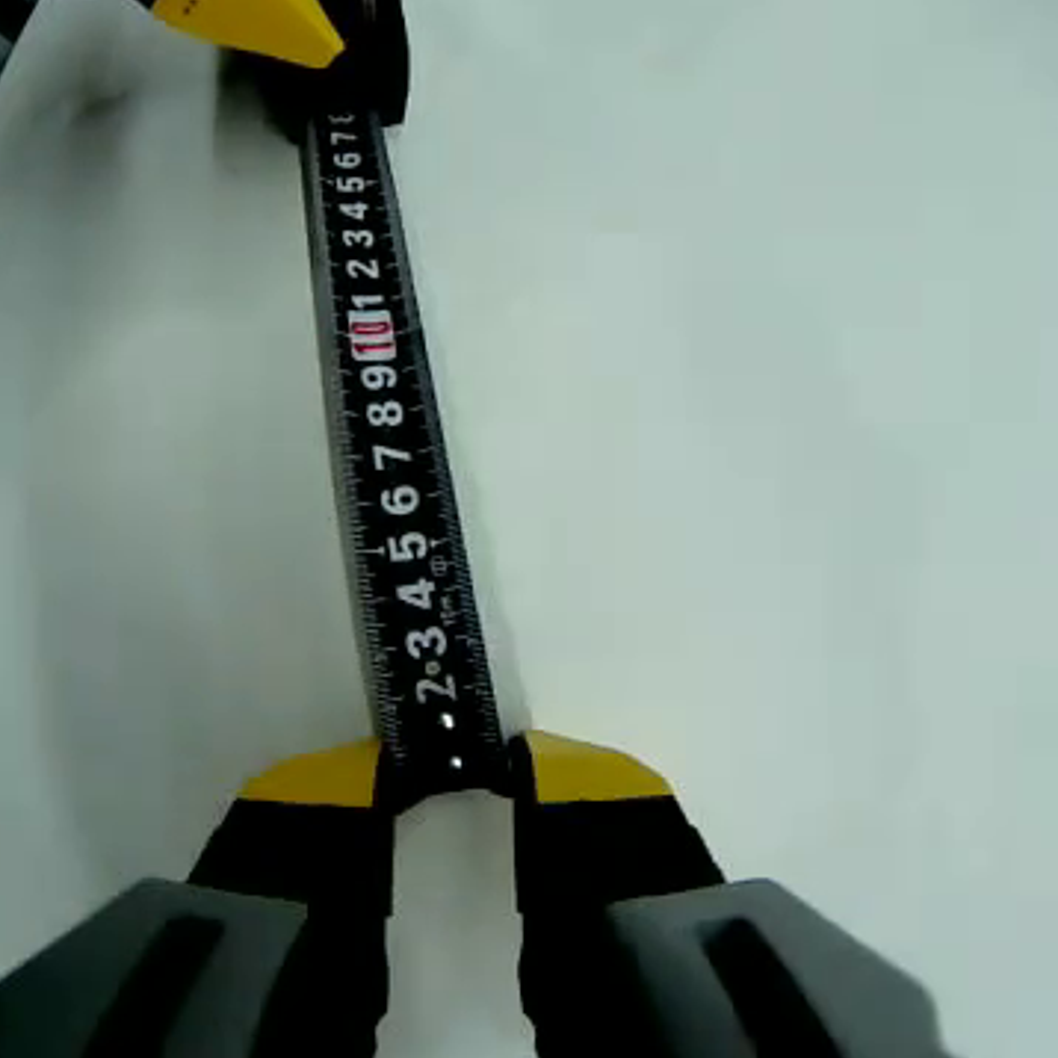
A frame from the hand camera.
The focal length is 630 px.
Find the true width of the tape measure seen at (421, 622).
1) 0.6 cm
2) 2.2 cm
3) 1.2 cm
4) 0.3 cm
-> 2
